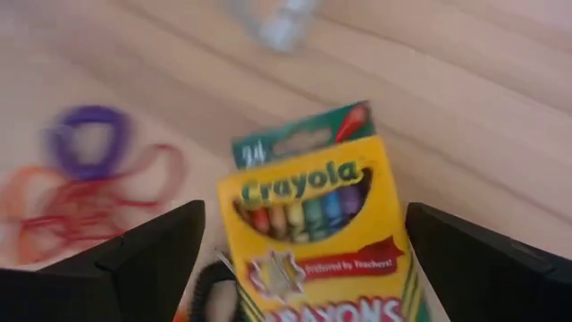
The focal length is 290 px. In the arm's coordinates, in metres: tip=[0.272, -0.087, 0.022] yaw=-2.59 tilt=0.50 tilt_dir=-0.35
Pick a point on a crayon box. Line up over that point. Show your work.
Crayon box: at (324, 268)
Going straight down, the gripper lands at: (313, 211)
Gap right in the image ≈ 0.004 m
Gap up in the image ≈ -0.022 m
Image right, in the arm's axes = (cos(yaw), sin(yaw)) = (cos(-2.59), sin(-2.59)) = (-0.852, -0.524)
Image up, in the arm's axes = (-sin(yaw), cos(yaw)) = (0.524, -0.852)
Move = gap right * image right + gap up * image up = 0.004 * (-0.852, -0.524) + (-0.022) * (0.524, -0.852) = (-0.015, 0.017) m
Target = tip + move = (0.272, -0.087) + (-0.015, 0.017) = (0.257, -0.070) m
Length of the move = sqrt((-0.015)^2 + 0.017^2) = 0.023 m
Lined up to begin with (within 0.02 m)? 0.023 >= 0.02, so no
